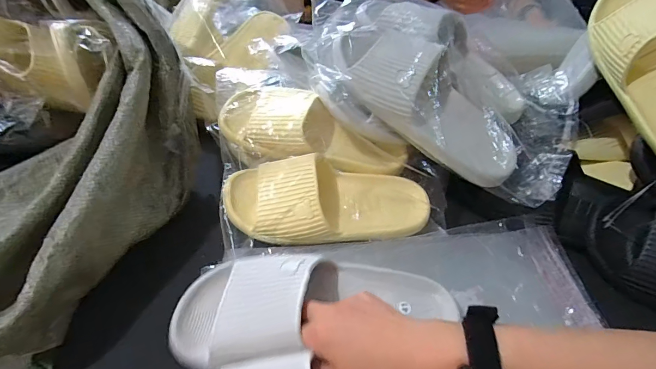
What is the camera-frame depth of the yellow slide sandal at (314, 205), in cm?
43.9
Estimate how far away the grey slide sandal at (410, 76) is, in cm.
43.9
